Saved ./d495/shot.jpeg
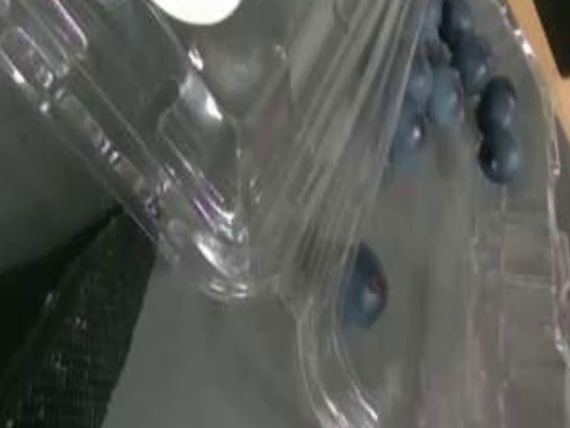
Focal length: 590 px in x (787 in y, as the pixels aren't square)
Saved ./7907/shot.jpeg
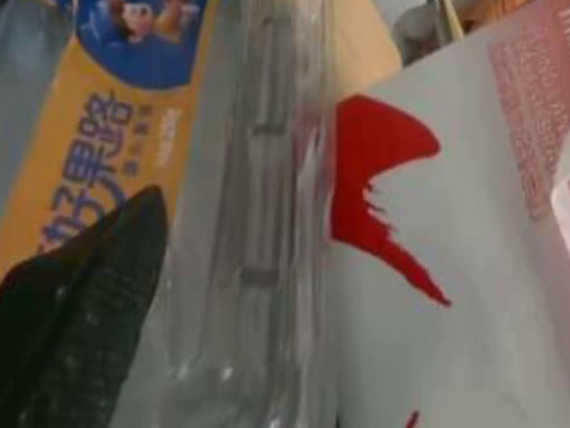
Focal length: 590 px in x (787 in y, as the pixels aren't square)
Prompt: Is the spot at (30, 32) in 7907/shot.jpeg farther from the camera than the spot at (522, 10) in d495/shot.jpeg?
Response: no

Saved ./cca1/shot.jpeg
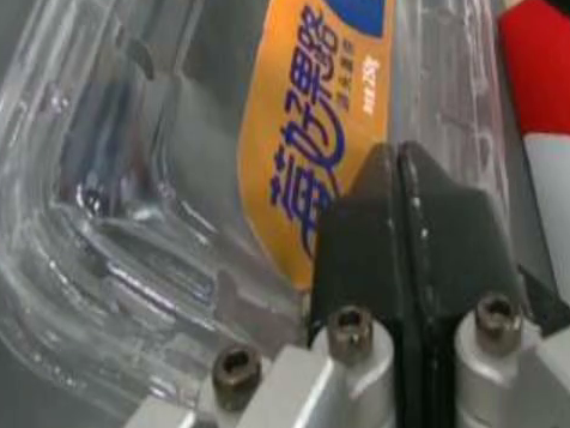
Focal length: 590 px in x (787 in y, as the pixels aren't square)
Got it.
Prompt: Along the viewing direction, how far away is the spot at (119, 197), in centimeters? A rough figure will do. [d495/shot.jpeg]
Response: 12

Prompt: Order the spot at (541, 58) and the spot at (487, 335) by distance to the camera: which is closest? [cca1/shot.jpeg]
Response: spot at (487, 335)

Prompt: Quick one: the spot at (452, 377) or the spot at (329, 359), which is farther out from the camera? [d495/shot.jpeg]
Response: spot at (452, 377)

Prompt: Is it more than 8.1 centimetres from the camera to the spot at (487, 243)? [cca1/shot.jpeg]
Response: yes

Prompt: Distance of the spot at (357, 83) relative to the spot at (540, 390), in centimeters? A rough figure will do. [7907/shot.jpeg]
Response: 36

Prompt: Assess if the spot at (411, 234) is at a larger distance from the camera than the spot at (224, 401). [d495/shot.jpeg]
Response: yes

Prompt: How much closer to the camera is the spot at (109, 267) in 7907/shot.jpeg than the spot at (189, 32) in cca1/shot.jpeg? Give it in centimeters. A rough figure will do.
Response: 5

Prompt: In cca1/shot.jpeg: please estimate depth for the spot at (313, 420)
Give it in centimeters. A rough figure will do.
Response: 8

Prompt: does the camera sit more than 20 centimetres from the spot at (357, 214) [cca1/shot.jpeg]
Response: no

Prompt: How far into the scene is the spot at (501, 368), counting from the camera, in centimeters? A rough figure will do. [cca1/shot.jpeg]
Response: 9

